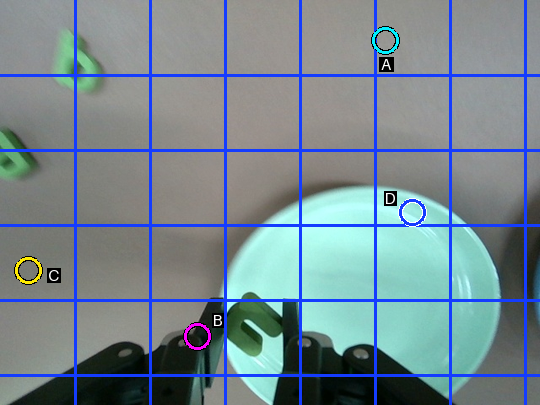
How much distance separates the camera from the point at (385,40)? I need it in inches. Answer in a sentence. In camera coordinates, the point at (385,40) has a depth of 8.1 inches.
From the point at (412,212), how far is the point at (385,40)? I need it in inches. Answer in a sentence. The point at (412,212) and the point at (385,40) are 4.4 inches apart.
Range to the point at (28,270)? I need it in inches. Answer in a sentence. From the look of it, the point at (28,270) is 10.1 inches from the camera.
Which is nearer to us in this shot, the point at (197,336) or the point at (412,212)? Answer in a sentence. In this photo, of the point at (197,336) and the point at (412,212), the one closer to the camera is the point at (197,336).
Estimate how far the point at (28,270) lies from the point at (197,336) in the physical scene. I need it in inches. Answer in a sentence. As the crow flies, the point at (197,336) to the point at (28,270) is 8.3 inches.
